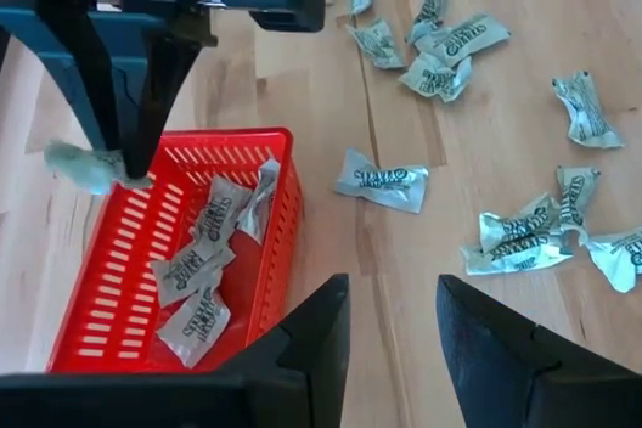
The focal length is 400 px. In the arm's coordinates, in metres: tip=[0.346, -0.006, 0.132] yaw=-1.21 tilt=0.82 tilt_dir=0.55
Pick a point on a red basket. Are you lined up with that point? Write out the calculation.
Red basket: pixel (107, 342)
Going straight down, the gripper lands at: (423, 352)
Offset right in the picture: about -0.180 m
Offset up in the picture: about 0.007 m
Picture right, in the arm's axes = (cos(yaw), sin(yaw)) = (cos(-1.21), sin(-1.21)) = (0.353, -0.936)
Picture up, in the arm's axes = (-sin(yaw), cos(yaw)) = (0.936, 0.353)
Move = offset right * picture right + offset up * picture up = -0.180 * (0.353, -0.936) + 0.007 * (0.936, 0.353) = (-0.057, 0.171) m
Target = tip + move = (0.346, -0.006) + (-0.057, 0.171) = (0.289, 0.165) m
Length of the move = sqrt((-0.057)^2 + 0.171^2) = 0.180 m
Lined up (within 0.02 m)? 0.180 >= 0.02, so no
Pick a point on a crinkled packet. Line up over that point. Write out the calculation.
Crinkled packet: pixel (629, 253)
Going straight down, the gripper lands at: (423, 352)
Offset right in the picture: about 0.112 m
Offset up in the picture: about 0.044 m
Picture right, in the arm's axes = (cos(yaw), sin(yaw)) = (cos(-1.21), sin(-1.21)) = (0.353, -0.936)
Picture up, in the arm's axes = (-sin(yaw), cos(yaw)) = (0.936, 0.353)
Move = offset right * picture right + offset up * picture up = 0.112 * (0.353, -0.936) + 0.044 * (0.936, 0.353) = (0.081, -0.089) m
Target = tip + move = (0.346, -0.006) + (0.081, -0.089) = (0.427, -0.095) m
Length of the move = sqrt(0.081^2 + (-0.089)^2) = 0.120 m
Lined up already (within 0.02 m)? 0.120 >= 0.02, so no
